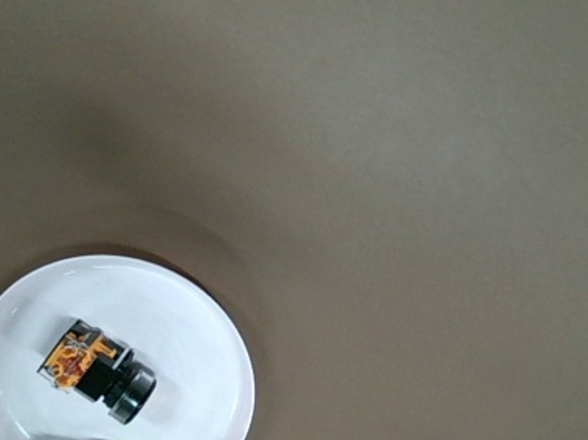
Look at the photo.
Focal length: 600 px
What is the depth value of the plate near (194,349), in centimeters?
I'd say 38.9 centimeters.
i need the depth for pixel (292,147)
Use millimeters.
About 366 millimeters.
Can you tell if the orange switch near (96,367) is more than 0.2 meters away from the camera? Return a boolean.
true
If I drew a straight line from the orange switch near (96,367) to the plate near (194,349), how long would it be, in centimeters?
6.3 centimeters
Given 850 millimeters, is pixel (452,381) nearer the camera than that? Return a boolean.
true
